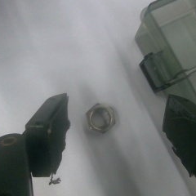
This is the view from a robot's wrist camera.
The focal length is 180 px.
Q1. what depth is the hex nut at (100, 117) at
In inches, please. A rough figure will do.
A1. Estimated at 5 in.

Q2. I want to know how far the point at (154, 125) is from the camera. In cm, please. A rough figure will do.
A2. Maybe 14 cm.

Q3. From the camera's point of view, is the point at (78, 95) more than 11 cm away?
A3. Yes

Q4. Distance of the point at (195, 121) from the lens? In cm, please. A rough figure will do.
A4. About 7 cm from the camera.

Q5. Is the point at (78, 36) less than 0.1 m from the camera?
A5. No

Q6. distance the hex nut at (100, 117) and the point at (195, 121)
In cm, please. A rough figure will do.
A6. Close to 7 cm.

